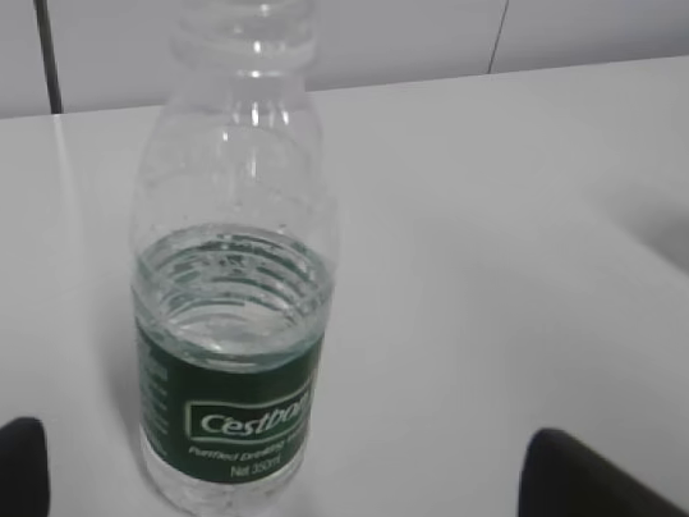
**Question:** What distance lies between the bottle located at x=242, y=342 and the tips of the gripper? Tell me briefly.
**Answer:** 2.0 inches away.

